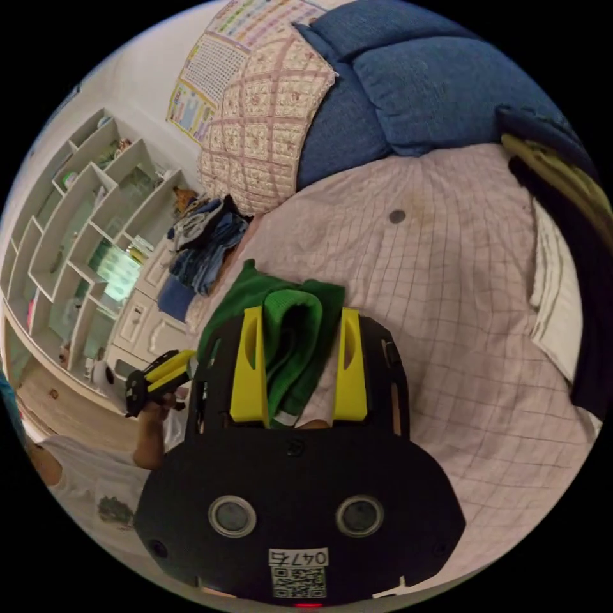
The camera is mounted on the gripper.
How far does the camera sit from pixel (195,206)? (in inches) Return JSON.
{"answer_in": 47.4}
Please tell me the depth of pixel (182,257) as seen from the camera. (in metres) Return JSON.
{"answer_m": 1.222}
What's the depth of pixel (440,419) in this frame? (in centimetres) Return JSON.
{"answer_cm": 17.0}
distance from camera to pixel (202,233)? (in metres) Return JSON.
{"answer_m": 1.202}
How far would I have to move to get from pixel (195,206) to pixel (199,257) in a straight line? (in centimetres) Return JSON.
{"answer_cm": 46.7}
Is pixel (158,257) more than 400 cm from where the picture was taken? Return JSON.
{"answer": false}
